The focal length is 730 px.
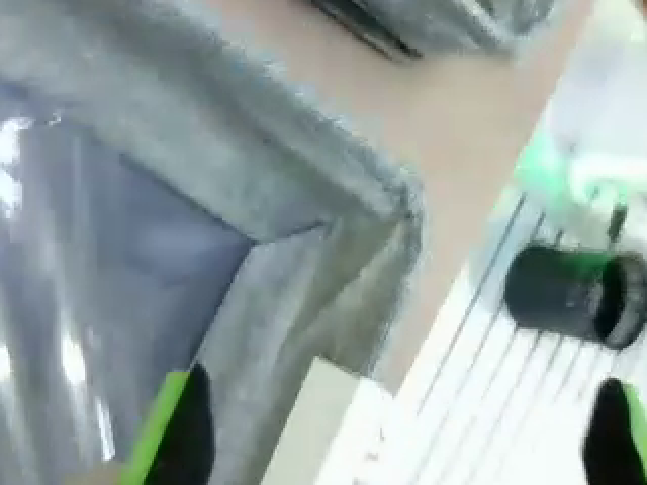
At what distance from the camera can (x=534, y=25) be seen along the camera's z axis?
1.019ft

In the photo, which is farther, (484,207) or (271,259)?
(484,207)

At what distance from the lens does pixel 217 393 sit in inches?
12.97

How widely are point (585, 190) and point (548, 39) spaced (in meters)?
0.228

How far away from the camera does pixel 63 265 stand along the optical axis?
0.295 metres

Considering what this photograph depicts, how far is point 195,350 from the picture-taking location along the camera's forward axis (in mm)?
328

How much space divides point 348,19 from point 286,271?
125 mm

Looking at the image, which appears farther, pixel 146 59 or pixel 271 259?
pixel 271 259

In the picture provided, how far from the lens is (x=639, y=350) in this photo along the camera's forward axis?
73.6 cm

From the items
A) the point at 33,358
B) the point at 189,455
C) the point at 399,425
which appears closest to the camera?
the point at 189,455

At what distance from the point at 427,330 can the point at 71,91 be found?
223mm

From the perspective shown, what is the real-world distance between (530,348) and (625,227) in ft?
0.483

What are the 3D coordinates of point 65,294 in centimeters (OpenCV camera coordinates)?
(-10.9, 2.2, 29.7)

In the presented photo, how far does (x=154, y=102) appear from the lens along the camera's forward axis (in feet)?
0.936

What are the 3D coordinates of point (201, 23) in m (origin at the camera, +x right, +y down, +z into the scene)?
(-0.038, -0.067, 0.217)

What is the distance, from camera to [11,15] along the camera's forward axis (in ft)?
0.816

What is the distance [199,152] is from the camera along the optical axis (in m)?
0.306

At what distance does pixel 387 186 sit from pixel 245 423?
0.129 metres

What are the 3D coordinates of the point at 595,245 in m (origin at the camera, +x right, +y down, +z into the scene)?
(0.255, 0.004, 0.656)

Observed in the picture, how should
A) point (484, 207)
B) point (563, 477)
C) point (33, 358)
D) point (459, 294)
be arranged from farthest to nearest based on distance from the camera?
point (563, 477) > point (459, 294) > point (484, 207) > point (33, 358)

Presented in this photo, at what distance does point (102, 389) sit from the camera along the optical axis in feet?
1.006

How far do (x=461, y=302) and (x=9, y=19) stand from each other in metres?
0.433

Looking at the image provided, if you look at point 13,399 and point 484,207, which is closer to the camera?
point 13,399
